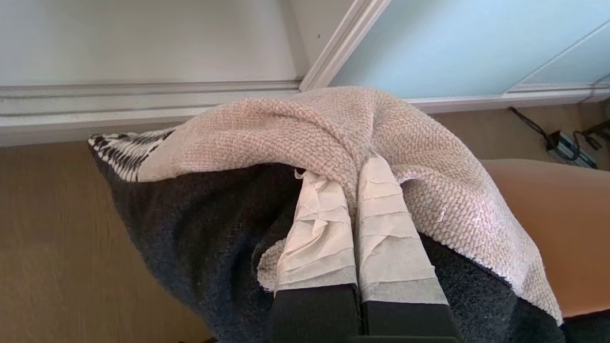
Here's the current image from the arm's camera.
For this image, determine the depth of point 549,103.
(A) 1.487 meters
(B) 2.917 meters
Answer: A
Distance from camera: which is greater, point 534,261 or point 607,6?
(A) point 607,6
(B) point 534,261
Answer: A
Which one is more distant from the lens: point 176,162 or point 112,90?
(A) point 176,162
(B) point 112,90
Answer: B
What's the distance from my viewpoint to point 423,73?
(A) 0.534 meters
(B) 0.998 meters
(C) 0.152 meters
(D) 0.285 meters
Answer: B
Could you estimate how far point 134,335 is from the camera?
(A) 1.089 meters
(B) 0.724 meters
Answer: B
